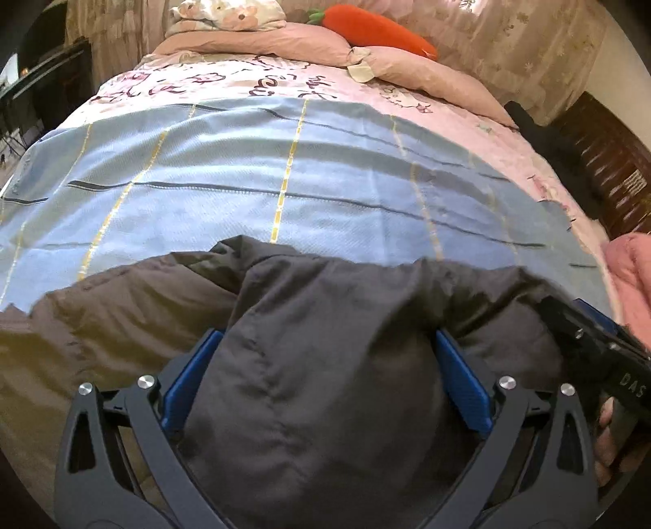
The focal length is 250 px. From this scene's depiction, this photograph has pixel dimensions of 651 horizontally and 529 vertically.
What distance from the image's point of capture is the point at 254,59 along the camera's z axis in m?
0.51

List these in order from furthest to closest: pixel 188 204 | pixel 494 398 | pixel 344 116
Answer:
pixel 344 116
pixel 188 204
pixel 494 398

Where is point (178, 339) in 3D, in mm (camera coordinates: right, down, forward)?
(-79, 42, 113)

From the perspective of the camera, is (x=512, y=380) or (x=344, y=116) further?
(x=344, y=116)

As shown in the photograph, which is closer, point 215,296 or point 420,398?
point 420,398

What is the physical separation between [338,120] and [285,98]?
0.300ft

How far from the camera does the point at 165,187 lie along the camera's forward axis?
0.663 feet

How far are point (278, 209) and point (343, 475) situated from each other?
0.20 metres

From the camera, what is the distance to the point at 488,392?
0.06 metres

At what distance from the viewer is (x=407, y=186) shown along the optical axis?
0.29 m

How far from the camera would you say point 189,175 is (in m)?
0.22

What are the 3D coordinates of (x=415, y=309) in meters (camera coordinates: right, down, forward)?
(0.041, 0.022, 0.109)

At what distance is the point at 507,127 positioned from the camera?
68.9 cm

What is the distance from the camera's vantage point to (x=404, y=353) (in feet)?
0.33

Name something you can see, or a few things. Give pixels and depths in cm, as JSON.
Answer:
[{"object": "dark grey padded garment", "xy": [325, 366], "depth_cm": 9.4}]

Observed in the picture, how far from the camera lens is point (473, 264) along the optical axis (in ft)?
0.80

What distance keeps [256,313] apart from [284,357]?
25 millimetres

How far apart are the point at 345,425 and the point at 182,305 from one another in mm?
102
